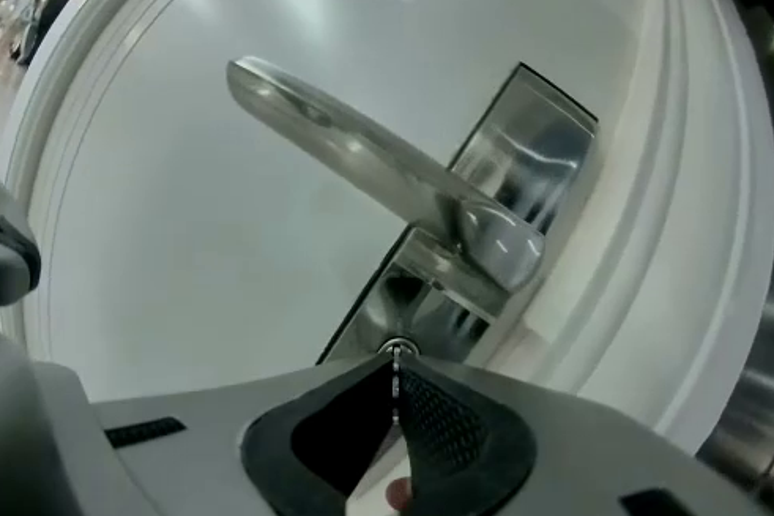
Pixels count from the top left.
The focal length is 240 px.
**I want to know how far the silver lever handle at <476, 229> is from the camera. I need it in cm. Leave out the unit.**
6

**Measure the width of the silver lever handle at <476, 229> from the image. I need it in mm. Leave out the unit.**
19

